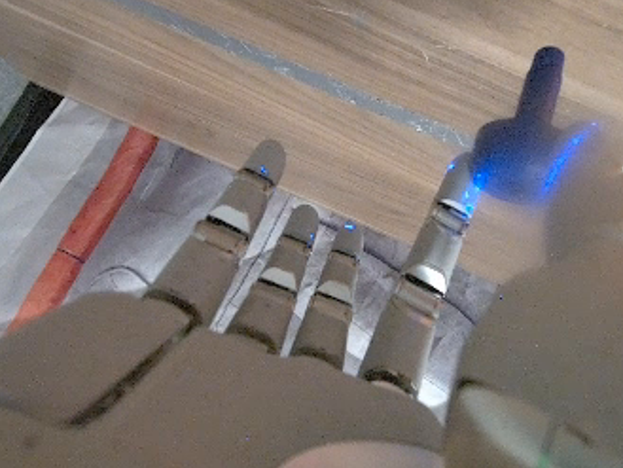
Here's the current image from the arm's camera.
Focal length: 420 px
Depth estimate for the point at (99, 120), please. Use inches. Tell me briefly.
The point at (99, 120) is at a depth of 22.4 inches.
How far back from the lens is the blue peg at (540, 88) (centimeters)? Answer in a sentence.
The blue peg at (540, 88) is at a depth of 13.4 centimeters.
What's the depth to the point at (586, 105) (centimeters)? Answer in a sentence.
Seen from the camera, the point at (586, 105) lies at a depth of 21.6 centimeters.
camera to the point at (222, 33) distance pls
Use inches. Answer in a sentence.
The point at (222, 33) appears at a camera distance of 12.0 inches.
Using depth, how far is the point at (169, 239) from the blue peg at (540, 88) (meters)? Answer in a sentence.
The direct distance between the point at (169, 239) and the blue peg at (540, 88) works out to 0.476 meters.
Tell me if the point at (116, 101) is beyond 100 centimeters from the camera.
no
